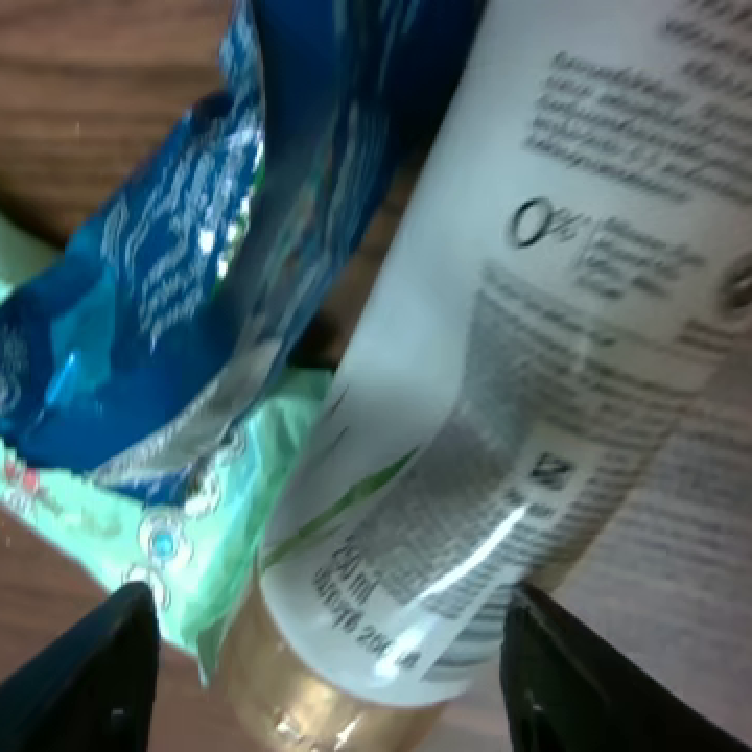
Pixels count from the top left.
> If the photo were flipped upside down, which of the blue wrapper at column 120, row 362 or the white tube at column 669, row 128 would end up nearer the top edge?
the blue wrapper
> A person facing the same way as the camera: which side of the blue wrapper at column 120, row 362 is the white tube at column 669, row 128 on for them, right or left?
right
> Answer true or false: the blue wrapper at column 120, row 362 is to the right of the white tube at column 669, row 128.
false
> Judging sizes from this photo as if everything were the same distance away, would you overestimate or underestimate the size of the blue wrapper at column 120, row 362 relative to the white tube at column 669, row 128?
underestimate
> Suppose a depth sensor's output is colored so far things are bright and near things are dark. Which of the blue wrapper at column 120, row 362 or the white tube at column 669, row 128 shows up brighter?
the blue wrapper
